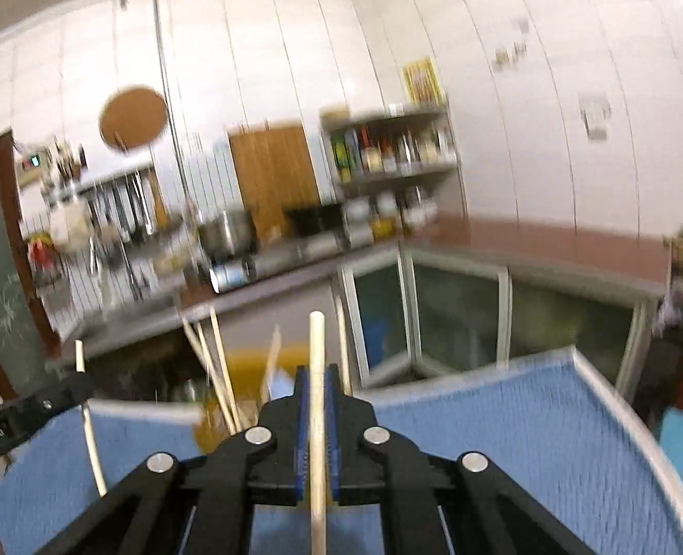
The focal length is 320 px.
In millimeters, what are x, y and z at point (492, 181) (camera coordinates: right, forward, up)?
(789, 1469, 495)

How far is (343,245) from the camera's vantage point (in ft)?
4.38

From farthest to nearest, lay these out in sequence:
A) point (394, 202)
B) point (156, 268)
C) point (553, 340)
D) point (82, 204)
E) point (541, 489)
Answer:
point (394, 202) > point (156, 268) > point (82, 204) > point (553, 340) > point (541, 489)

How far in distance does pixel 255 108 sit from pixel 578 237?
1660 mm

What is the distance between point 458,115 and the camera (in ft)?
4.87

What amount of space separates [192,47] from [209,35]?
12.9 cm

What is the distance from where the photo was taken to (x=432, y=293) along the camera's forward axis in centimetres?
133.8

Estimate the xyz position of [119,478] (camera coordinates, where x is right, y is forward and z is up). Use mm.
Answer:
(-319, 311, -293)

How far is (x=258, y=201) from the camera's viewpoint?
1.59 m

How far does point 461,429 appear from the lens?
0.36 meters

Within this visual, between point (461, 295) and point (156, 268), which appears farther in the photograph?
point (156, 268)

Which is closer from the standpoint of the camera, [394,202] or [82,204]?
[82,204]

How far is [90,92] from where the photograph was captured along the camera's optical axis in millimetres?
1038

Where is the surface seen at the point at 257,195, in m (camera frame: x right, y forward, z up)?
(-0.432, 1.587, 0.431)

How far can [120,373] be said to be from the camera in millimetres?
938

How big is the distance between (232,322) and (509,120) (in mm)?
1535

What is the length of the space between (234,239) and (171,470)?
1.23 metres

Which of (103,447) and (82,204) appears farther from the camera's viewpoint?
(82,204)

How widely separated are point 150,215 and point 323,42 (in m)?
1.50

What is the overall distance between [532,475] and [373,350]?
119.3 centimetres

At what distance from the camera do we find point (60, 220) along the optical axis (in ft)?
3.20

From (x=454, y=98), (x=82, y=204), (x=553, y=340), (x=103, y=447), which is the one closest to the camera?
(x=103, y=447)

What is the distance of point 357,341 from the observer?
1.37 metres
